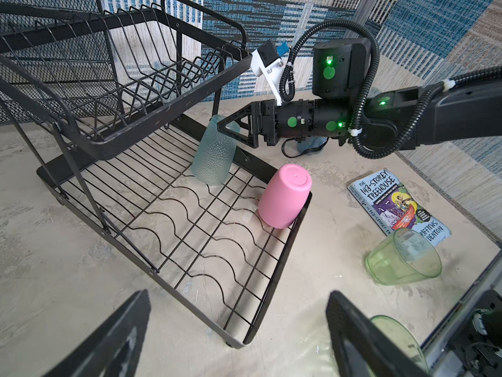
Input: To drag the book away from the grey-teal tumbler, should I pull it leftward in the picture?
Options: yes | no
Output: no
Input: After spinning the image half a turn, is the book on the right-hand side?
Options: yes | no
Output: no
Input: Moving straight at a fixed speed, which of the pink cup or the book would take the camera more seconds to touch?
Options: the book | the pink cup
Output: the book
